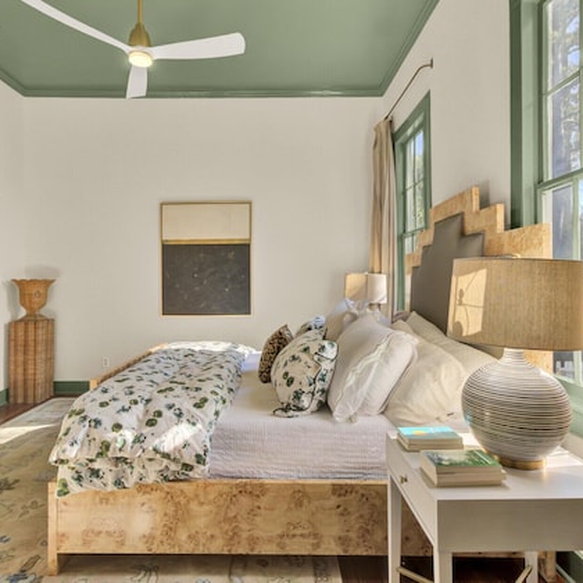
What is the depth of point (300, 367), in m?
1.935
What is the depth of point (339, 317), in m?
2.684
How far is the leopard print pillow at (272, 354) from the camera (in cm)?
257.3
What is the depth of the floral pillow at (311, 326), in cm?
290.9
